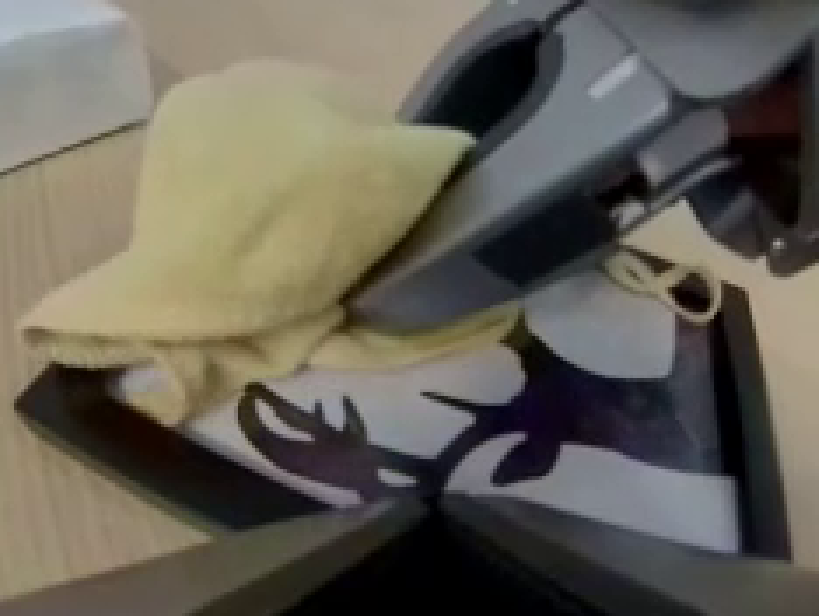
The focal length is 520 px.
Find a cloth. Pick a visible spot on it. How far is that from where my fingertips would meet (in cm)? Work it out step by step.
Where the fingertips would meet: pixel (447, 488), depth ~ 11.0 cm
Cloth: pixel (278, 187), depth ~ 11.2 cm
Ahead = object depth - fingertip depth = 11.2 - 11.0 = 0.2 cm
Right of the fingertips ~ -3.7 cm
Down from the fingertips ~ -6.6 cm
Straight-line distance = sqrt(ahead**2 + right**2 + down**2) = sqrt(0.2**2 + (-3.7)**2 + (-6.6)**2) = 7.6 cm
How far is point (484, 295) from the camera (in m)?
0.13
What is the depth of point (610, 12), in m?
0.11
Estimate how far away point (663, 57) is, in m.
0.09
